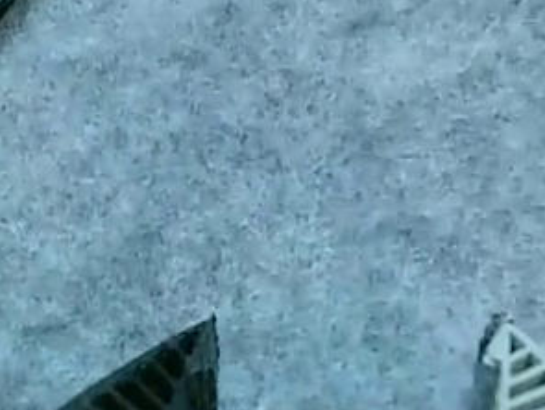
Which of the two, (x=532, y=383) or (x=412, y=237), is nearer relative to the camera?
(x=532, y=383)

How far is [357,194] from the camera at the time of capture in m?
0.144

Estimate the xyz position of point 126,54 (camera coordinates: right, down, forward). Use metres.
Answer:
(-0.027, -0.028, 0.154)

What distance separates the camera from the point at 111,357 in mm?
145

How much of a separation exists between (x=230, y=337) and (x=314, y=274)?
18 millimetres

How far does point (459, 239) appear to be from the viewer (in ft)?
0.462

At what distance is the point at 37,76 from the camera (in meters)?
0.155

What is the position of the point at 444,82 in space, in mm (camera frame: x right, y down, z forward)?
(30, -21, 146)

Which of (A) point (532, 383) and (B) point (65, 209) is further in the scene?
(B) point (65, 209)

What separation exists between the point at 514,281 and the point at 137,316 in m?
0.064

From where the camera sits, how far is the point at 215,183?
0.148m

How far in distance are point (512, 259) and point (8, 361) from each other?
89mm

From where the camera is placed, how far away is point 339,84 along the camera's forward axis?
0.148 m

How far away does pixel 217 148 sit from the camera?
0.149 m

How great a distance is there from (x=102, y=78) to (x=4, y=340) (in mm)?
51

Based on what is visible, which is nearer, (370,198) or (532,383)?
(532,383)

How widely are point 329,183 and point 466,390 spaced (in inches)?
1.62

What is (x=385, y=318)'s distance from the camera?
0.460 ft

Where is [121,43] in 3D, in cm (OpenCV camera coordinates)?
(-2.8, -3.0, 15.4)

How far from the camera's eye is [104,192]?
15.0 centimetres
